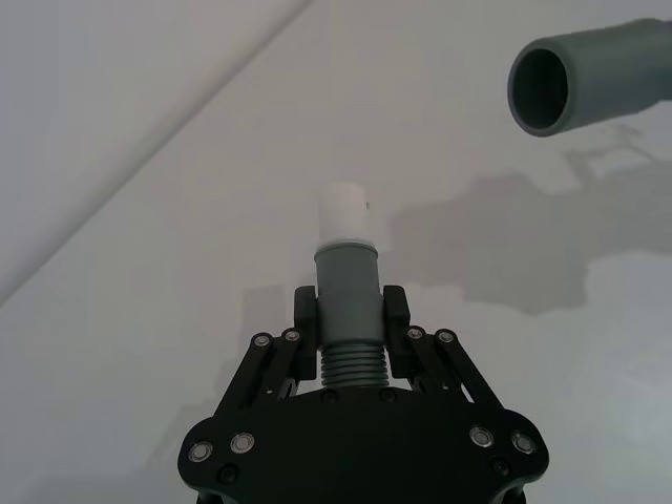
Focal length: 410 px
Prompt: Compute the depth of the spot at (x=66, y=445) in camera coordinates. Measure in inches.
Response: about 6.8 in

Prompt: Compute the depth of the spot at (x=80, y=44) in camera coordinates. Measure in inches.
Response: about 7.8 in

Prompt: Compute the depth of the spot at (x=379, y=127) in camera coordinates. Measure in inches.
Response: about 10.8 in

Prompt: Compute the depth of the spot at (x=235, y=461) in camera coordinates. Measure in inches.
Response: about 3.3 in

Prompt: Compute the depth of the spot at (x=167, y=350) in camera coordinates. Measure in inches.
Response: about 7.7 in

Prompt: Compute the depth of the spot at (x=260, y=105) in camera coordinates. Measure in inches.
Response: about 11.1 in

